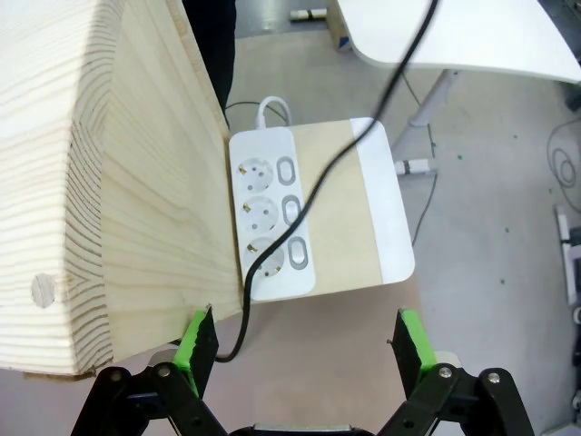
Q: How far is the white power strip at (271, 213) located from the point at (387, 344)? Round it.
A: 22cm
Q: Please report the distance between the lens and the white power strip at (271, 213). Round it.
A: 32cm
Q: What's farther from the viewpoint: the point at (188, 85) or the point at (153, 193)?
A: The point at (188, 85)
Q: Checking: how far is the point at (536, 90) from my camera right now? Round it.
A: 150cm
Q: In terms of distance to the camera, which is greater: the point at (200, 109) or the point at (273, 34)?
A: The point at (273, 34)
Q: distance camera the point at (131, 240)
Round it.
A: 10cm
Q: I want to know how far the point at (387, 344) is from the camera. Round it.
A: 38cm
